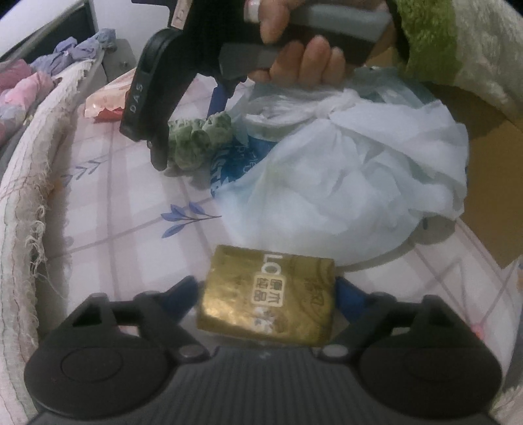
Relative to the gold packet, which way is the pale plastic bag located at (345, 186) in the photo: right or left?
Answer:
Right
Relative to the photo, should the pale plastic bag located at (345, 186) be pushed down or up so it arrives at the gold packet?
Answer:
Down
